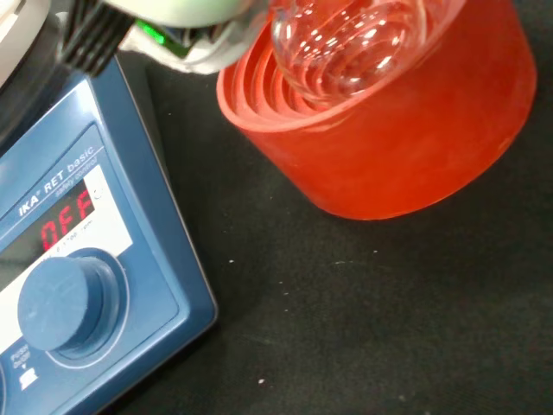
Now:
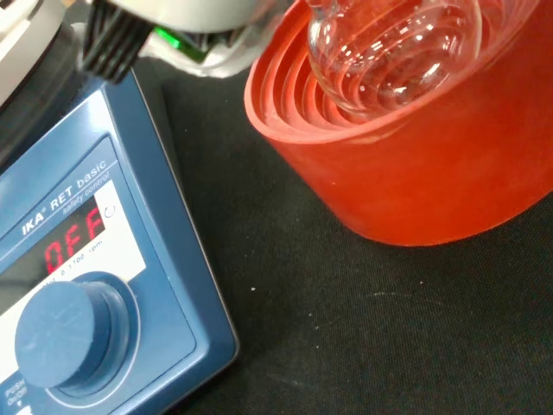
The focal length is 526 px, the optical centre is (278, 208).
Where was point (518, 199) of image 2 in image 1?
[456, 177]
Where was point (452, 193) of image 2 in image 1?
[398, 173]
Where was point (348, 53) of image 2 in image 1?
[307, 48]
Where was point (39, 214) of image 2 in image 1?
[34, 197]
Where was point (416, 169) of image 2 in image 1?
[365, 153]
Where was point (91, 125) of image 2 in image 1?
[78, 114]
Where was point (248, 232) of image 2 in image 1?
[227, 210]
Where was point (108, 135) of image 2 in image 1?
[94, 122]
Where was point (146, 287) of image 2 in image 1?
[133, 261]
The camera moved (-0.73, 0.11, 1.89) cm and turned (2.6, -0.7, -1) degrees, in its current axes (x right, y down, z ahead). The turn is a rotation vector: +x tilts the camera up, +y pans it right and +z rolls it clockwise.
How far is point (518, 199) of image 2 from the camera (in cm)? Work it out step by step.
Same point in image 1: (456, 177)
Lens distortion: small
Corrected for the turn = (456, 177) rotated by (-2.6, 0.7, 1) degrees = (463, 204)
Shift in x = 463 - 518 = -55 px
Pixels from centre = 463 - 278 = 185 px
Depth = (focal length * move right - pixels from centre * move ahead) / shift = (526 * (-0.73) - 185 * 1.89) / (-55) = (-383.98 - 349.65) / (-55) = -733.63 / (-55) = 13.3 cm
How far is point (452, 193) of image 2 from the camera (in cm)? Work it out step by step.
Same point in image 1: (398, 173)
Lens distortion: small
Corrected for the turn = (398, 173) rotated by (-2.6, 0.7, 1) degrees = (405, 199)
Shift in x = 405 - 452 = -47 px
Pixels from centre = 405 - 278 = 127 px
Depth = (focal length * move right - pixels from centre * move ahead) / shift = (526 * (-0.73) - 127 * 1.89) / (-47) = (-383.98 - 240.03) / (-47) = -624.01 / (-47) = 13.3 cm
